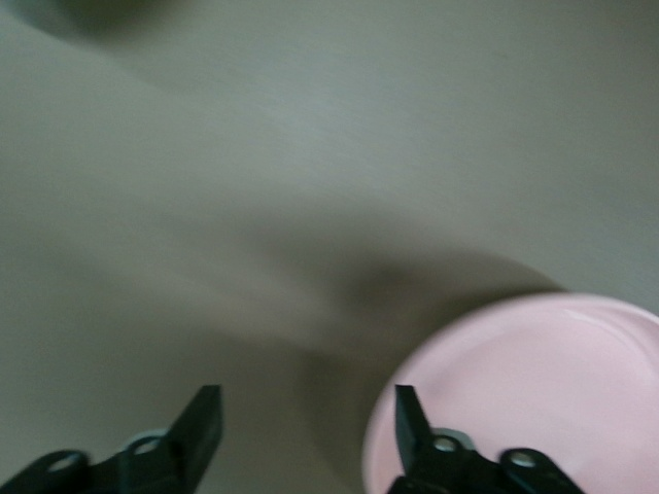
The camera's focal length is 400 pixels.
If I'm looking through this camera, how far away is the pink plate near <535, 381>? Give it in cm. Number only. 24.8
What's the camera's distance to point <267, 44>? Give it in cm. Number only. 22.3
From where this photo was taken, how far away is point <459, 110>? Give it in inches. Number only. 8.9
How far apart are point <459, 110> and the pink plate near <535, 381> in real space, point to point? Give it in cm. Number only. 17.2
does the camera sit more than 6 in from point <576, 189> yep
